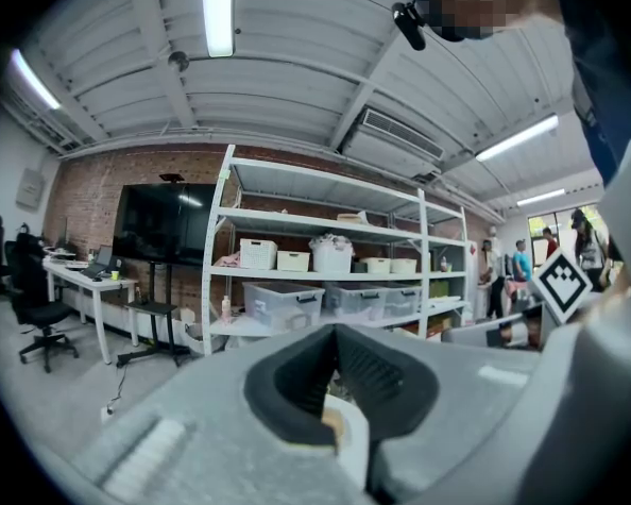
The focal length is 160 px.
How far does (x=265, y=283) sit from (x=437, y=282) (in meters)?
2.11

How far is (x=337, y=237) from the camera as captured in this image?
1.29 metres

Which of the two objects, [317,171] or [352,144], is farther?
[352,144]

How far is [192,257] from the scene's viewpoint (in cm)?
112.4

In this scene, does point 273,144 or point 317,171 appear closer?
point 317,171

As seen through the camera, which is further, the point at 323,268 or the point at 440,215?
the point at 440,215

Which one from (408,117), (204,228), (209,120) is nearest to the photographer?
(204,228)

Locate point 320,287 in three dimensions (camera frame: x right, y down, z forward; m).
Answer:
(0.052, 0.400, 1.803)

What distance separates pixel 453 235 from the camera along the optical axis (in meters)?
2.48

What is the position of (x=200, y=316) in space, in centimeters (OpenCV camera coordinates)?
(-123.5, 68.3, 148.1)

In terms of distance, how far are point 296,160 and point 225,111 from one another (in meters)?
1.10

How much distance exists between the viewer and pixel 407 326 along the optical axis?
1.59 meters

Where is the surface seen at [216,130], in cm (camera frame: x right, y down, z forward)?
(-120.5, -142.7, 147.0)

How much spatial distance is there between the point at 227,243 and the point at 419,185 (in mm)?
2805

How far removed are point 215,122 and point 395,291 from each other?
2.90 m

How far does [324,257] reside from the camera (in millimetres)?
1216

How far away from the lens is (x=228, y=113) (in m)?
1.47

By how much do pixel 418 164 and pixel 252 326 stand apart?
261.6cm

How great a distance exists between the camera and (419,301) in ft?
4.67

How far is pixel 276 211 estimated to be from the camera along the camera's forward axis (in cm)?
172.6

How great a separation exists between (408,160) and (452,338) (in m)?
2.30

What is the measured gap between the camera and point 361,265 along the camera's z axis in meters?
1.37

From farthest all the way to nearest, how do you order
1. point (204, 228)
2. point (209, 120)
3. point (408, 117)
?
1. point (209, 120)
2. point (408, 117)
3. point (204, 228)
